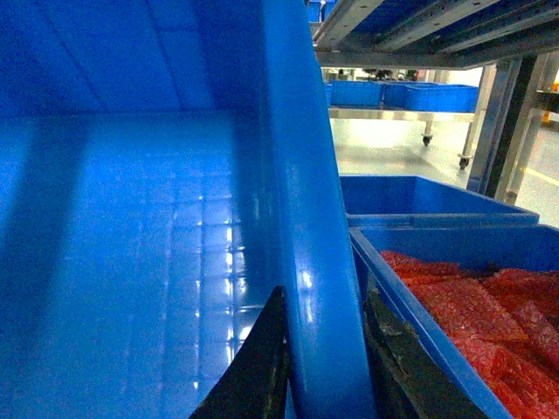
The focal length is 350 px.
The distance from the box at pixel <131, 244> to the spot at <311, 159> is 19.6 centimetres.
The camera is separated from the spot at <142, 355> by 21.5 centimetres.
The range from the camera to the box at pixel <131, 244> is 24.8 centimetres.
